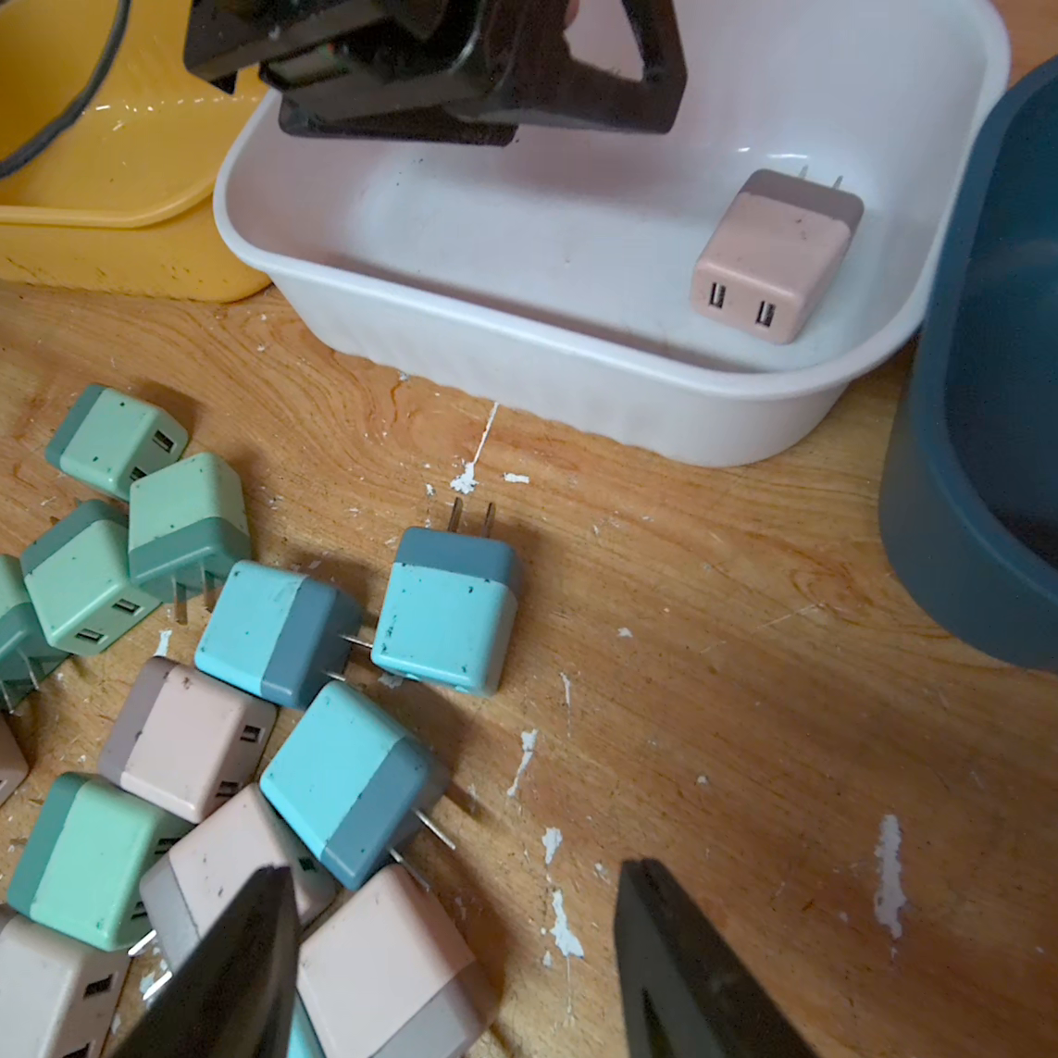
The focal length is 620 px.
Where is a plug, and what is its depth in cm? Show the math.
Position in the image: (773, 256)
Endpoints: (719, 225), (831, 281)
Span in pixels = √((831 - 719)² + (281 - 225)²) = 125 px
True span ≈ 4.2 cm
Depth = focal length · true span / span in pixels = 620 · 4.2 / 125 = 20.8 cm
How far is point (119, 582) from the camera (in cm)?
24.2
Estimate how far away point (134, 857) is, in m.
0.201
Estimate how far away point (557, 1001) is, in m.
0.177
